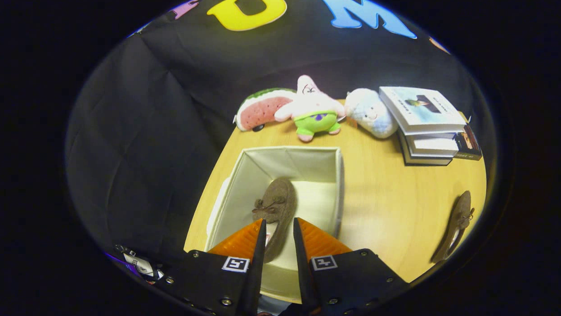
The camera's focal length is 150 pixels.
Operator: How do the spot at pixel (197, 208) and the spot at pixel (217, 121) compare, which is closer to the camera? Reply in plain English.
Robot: Looking at the spot at pixel (197, 208) and the spot at pixel (217, 121), the camera sits closer to the spot at pixel (197, 208).
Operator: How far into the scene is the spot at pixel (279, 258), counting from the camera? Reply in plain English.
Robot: The camera sees the spot at pixel (279, 258) at a depth of 264 millimetres.
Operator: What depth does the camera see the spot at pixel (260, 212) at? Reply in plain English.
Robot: Looking through the camera, the spot at pixel (260, 212) is about 298 millimetres away.
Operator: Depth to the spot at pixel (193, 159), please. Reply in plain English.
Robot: The depth at the spot at pixel (193, 159) is 820 millimetres.
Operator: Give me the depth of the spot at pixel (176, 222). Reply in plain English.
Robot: The estimated depth of the spot at pixel (176, 222) from the camera is 627 millimetres.
